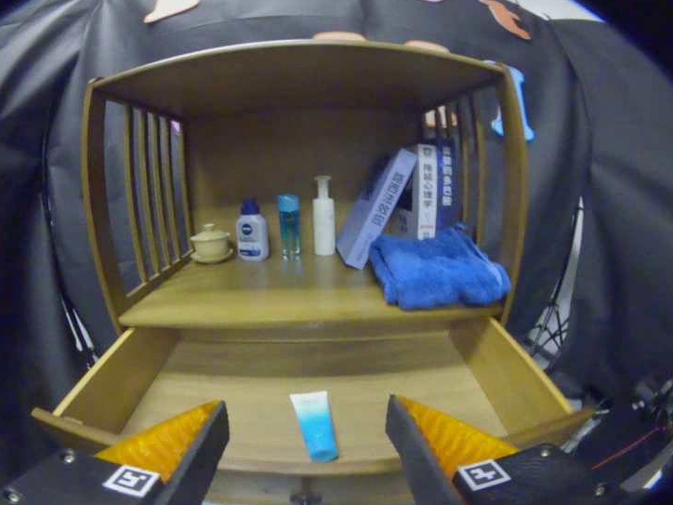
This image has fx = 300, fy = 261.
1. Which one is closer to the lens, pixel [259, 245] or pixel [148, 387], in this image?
pixel [148, 387]
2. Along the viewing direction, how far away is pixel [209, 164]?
63.2 cm
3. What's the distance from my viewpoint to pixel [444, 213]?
53.0 cm
